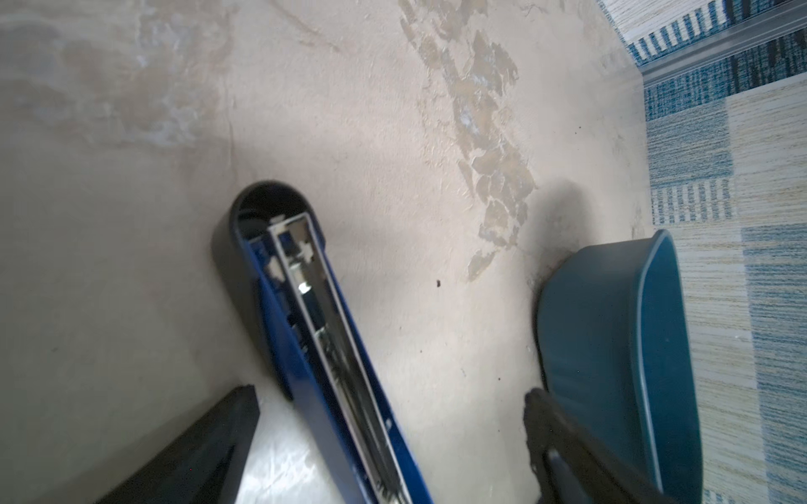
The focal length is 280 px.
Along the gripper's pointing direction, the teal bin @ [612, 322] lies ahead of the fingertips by 71 millimeters.
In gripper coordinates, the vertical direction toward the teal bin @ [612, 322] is down.
